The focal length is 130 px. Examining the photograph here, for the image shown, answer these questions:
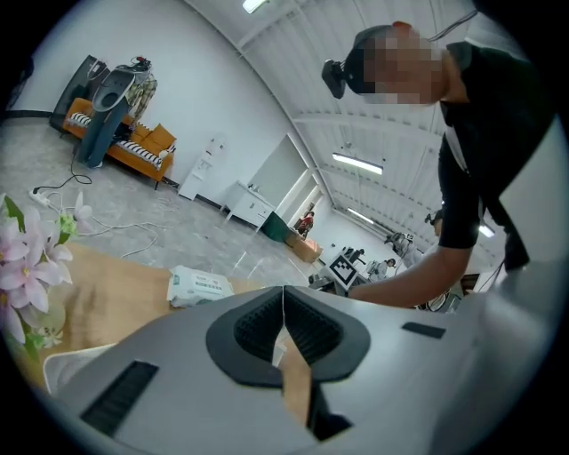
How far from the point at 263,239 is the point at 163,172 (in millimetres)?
2435

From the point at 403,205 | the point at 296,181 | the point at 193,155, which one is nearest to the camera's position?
the point at 193,155

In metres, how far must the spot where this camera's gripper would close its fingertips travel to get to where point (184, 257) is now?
1.262

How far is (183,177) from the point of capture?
2.147 metres

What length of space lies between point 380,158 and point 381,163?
6.11 inches

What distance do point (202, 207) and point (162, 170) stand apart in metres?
1.003

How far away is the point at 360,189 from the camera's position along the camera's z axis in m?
3.778

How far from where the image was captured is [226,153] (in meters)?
2.453

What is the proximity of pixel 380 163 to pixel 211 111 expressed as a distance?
11.800ft

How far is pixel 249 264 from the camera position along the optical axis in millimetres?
1729

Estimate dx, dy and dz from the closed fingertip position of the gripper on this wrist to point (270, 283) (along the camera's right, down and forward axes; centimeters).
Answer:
(-16.2, 73.0, 154.5)

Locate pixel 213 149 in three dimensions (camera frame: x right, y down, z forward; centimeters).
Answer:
(-122.4, -131.4, 206.2)

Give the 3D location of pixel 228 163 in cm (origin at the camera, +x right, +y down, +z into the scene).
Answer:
(-115.2, -127.7, 258.5)

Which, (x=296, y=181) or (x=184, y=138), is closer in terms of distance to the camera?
(x=184, y=138)

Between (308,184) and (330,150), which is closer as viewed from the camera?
(330,150)

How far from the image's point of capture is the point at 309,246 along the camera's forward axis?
13.767ft

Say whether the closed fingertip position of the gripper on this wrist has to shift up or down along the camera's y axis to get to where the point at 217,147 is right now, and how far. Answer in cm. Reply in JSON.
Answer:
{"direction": "up", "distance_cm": 141.9}

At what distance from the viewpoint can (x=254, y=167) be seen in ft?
10.066

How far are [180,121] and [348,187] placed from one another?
498.7 cm

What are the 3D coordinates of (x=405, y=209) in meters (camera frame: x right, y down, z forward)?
(3.495, -0.395, 2.990)

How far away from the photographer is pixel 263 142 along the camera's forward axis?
285.0 cm

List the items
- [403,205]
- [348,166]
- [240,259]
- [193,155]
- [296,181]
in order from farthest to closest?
[296,181] > [348,166] > [403,205] > [193,155] > [240,259]

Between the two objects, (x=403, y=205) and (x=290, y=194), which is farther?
(x=290, y=194)

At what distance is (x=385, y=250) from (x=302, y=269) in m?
3.551

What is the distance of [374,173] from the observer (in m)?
2.864

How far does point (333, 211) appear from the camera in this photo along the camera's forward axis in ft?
17.692

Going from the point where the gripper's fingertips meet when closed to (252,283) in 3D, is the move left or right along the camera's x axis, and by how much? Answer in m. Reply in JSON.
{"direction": "left", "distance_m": 0.141}
